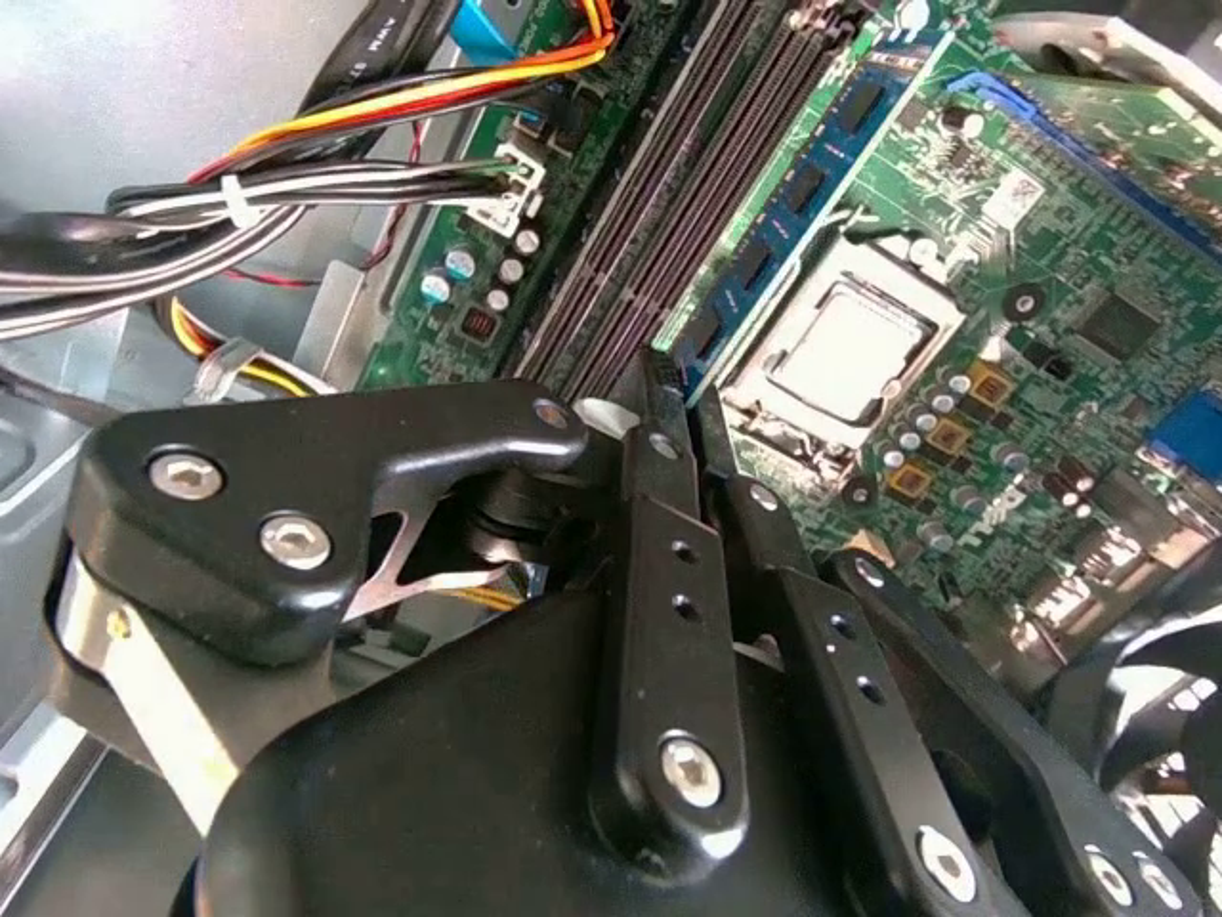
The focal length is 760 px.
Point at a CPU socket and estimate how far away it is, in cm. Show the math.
Location: (863, 325)
Endpoints: (788, 425), (910, 263)
Span in pixels = √((910 - 788)² + (425 - 263)²) = 203 px
Actual span ≈ 5.6 cm
Depth = focal length × actual span / span in pixels = 760 × 5.6 / 203 = 21.0 cm
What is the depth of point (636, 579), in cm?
8.8
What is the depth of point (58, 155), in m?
0.204
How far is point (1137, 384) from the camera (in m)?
0.229
